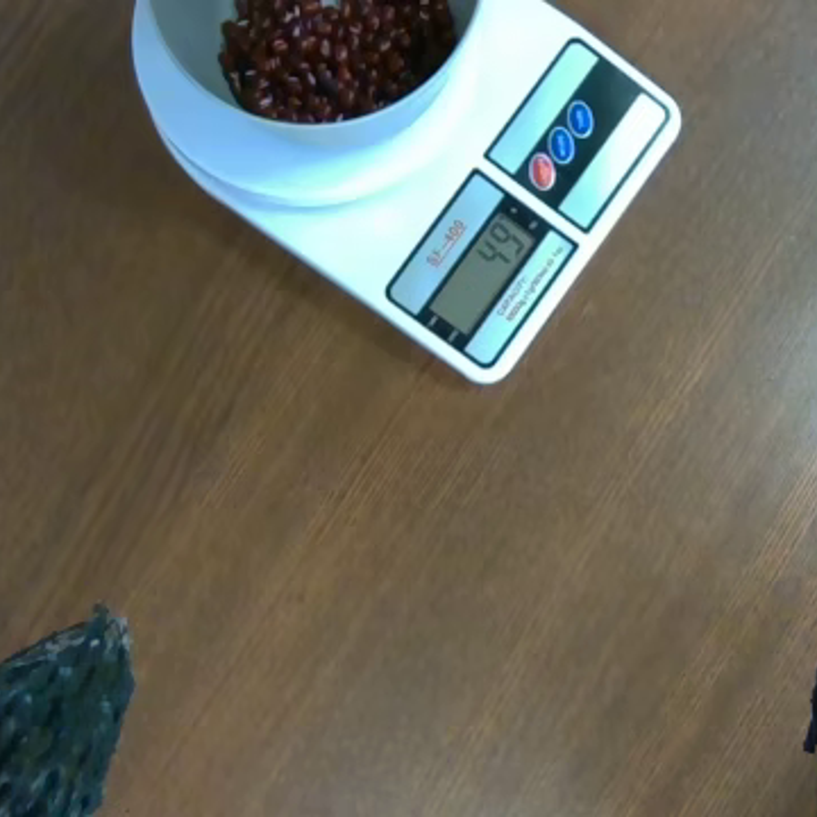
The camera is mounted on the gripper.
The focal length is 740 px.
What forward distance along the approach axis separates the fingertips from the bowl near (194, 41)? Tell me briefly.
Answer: 23.9 cm more.
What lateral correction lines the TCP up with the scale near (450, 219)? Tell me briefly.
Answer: Should be 1.5 cm to the left.
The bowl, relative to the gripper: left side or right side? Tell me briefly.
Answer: Confirmed: left.
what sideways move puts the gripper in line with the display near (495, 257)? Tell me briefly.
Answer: Probably 0.5 cm to the right.
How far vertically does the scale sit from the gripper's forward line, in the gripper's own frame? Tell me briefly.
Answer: Shift 0.7 cm up to line up.
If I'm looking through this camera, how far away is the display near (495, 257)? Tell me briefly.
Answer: Estimated at 31.6 cm.
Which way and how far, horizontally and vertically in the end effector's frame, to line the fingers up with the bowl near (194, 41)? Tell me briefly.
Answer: Move 11.0 cm to the left and 7.6 cm up.
